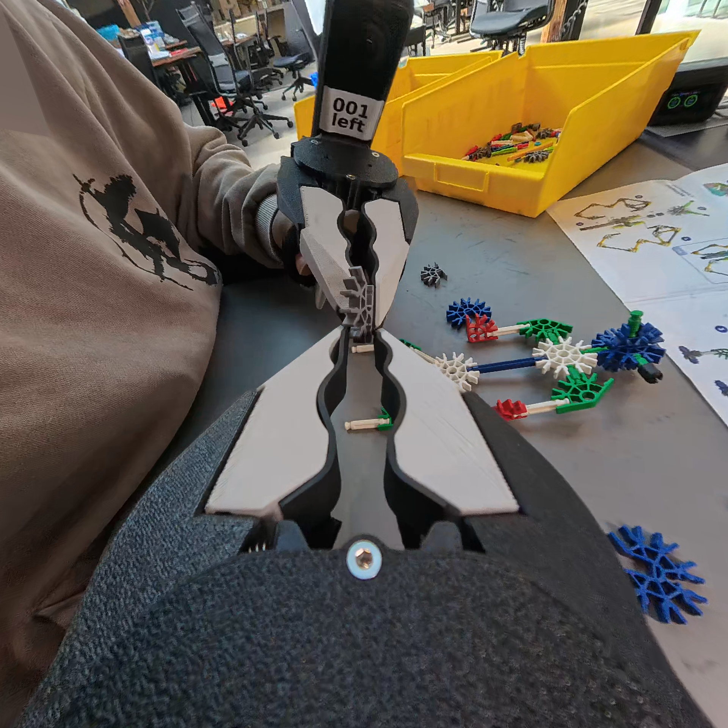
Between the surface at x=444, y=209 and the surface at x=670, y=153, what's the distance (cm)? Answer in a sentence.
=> The vector from the surface at x=444, y=209 to the surface at x=670, y=153 has a length of 29.2 centimetres.
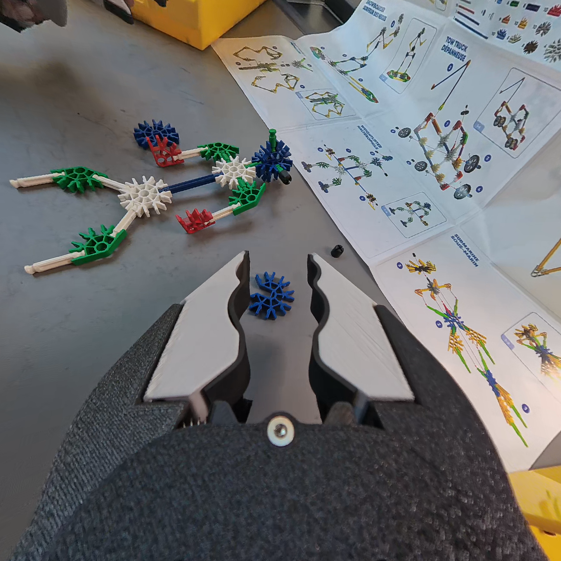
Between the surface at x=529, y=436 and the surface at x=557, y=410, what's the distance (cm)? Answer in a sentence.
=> The vector from the surface at x=529, y=436 to the surface at x=557, y=410 has a length of 4.1 centimetres.
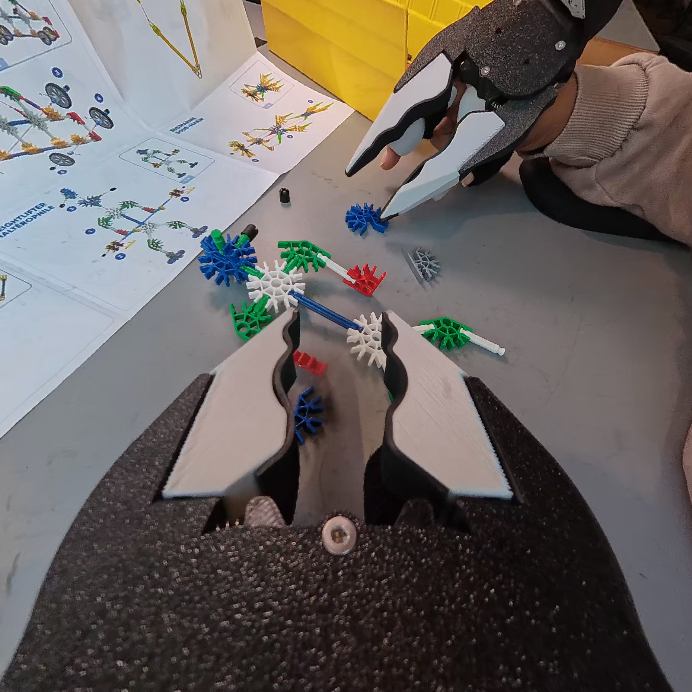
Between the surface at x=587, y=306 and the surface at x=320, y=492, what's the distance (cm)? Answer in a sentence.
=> The vector from the surface at x=587, y=306 to the surface at x=320, y=492 has a length of 25.0 centimetres.
